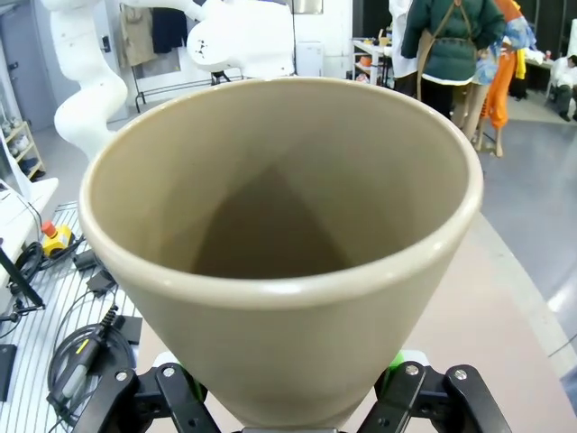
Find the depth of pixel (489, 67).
about 1.63 m
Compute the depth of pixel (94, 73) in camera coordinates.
about 0.61 m
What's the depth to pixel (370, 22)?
about 3.35 m
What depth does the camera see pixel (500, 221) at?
about 1.81 m
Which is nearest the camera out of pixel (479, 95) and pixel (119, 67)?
pixel (479, 95)
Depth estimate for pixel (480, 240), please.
about 1.70 m
